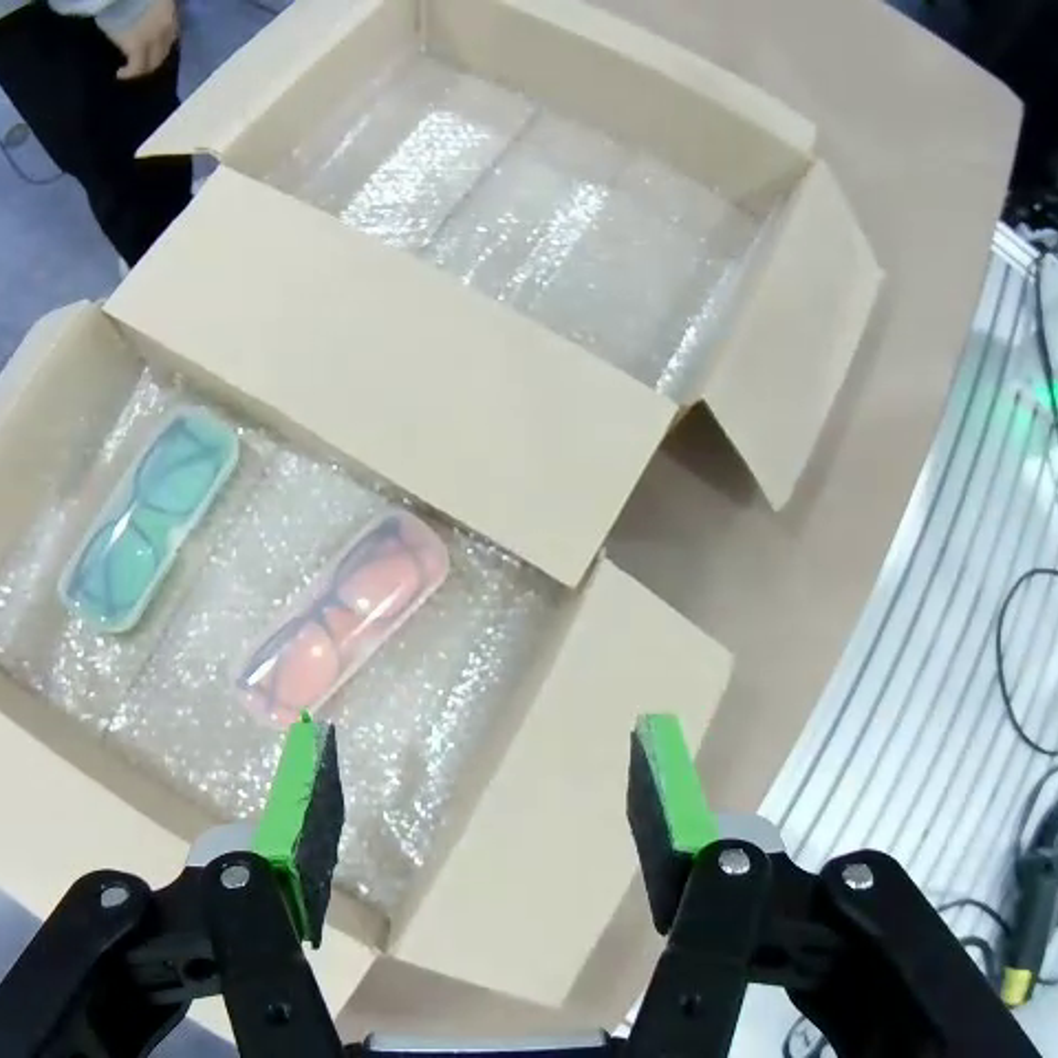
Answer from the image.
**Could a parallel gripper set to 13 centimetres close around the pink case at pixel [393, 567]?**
Yes.

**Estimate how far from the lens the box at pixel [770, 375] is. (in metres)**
Around 0.47 metres.

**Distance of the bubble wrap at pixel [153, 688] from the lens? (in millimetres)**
Close to 510 millimetres.

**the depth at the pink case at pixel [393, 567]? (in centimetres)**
It's about 53 centimetres away.

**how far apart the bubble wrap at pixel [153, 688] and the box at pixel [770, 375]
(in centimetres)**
About 45 centimetres.

